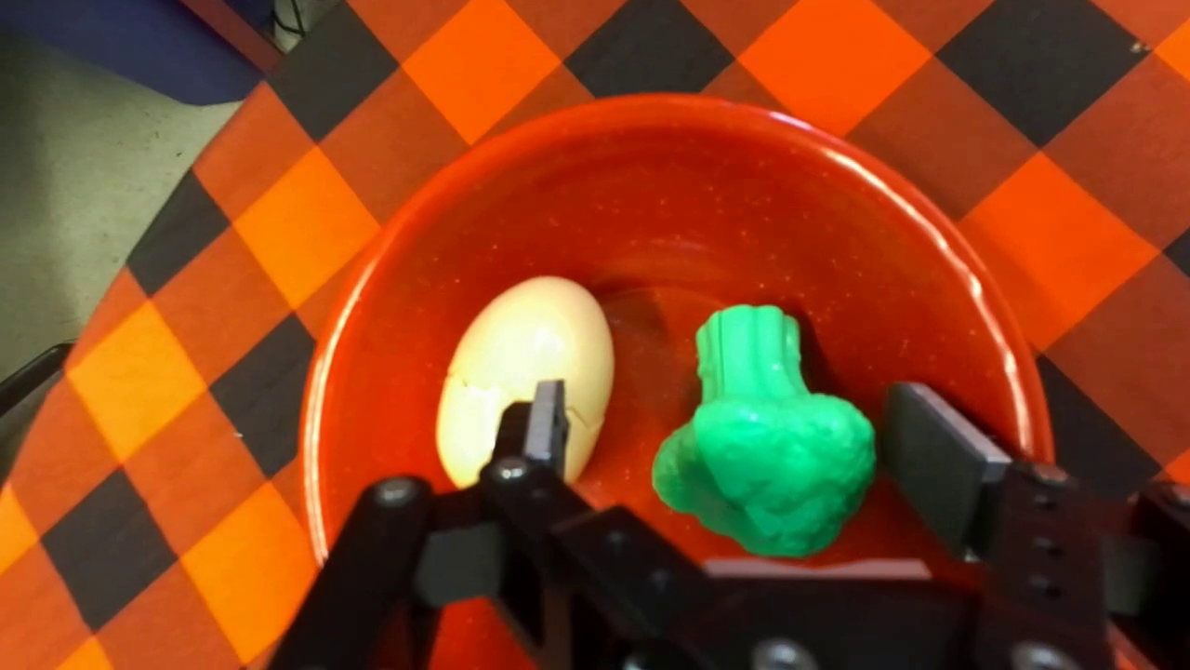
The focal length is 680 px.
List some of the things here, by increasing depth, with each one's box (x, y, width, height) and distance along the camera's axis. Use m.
- green toy broccoli: [653, 305, 222, 252]; 0.142 m
- beige toy egg: [436, 276, 178, 212]; 0.170 m
- red bowl: [302, 95, 751, 573]; 0.178 m

